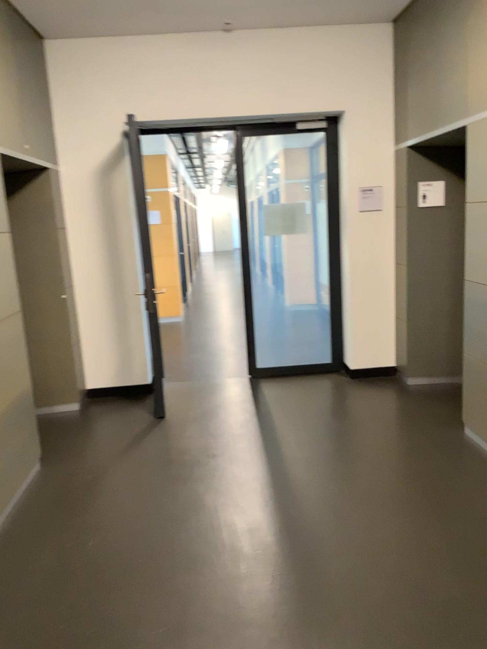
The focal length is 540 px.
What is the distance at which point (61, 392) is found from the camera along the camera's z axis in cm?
477

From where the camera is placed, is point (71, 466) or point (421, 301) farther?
point (421, 301)

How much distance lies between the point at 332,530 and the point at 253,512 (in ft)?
1.47

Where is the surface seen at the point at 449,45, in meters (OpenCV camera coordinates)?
(1.38, -1.82, 3.63)

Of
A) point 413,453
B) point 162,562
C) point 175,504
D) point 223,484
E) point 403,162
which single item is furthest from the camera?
point 403,162

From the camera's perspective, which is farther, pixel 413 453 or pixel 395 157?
pixel 395 157

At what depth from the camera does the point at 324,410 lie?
4430 millimetres

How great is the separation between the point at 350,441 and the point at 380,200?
7.59 ft

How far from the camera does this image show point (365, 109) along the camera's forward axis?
4.97 m

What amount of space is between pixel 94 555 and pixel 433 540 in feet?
5.45

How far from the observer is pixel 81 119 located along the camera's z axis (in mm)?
4969

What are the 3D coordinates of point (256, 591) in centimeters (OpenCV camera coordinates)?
(6, 119, 236)

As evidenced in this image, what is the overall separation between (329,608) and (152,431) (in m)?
2.26

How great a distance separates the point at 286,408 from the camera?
4.52 metres

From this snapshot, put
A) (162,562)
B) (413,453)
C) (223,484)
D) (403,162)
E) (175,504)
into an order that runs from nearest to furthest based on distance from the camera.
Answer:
(162,562)
(175,504)
(223,484)
(413,453)
(403,162)

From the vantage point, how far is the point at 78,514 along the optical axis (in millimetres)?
3053

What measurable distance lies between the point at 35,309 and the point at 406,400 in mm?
3206

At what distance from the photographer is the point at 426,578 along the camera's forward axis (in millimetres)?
2375

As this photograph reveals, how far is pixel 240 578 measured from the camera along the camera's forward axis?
245 centimetres

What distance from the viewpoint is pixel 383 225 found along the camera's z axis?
16.4ft

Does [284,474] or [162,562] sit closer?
[162,562]

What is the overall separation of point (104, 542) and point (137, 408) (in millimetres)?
2005

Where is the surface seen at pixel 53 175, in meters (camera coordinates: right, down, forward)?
(-1.55, -1.17, 4.45)
